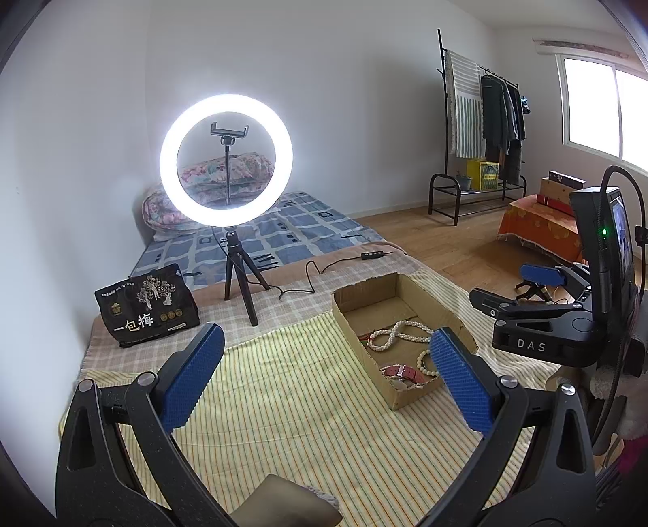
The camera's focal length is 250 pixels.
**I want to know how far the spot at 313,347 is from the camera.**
Around 0.438 m

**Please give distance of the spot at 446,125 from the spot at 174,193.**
Around 1.944 m

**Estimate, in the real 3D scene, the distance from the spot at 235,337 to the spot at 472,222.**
Around 1.999 m

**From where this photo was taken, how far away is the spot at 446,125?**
Around 1.595 m

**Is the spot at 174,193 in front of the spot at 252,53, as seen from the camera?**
Yes

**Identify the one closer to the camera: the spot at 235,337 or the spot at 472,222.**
The spot at 235,337

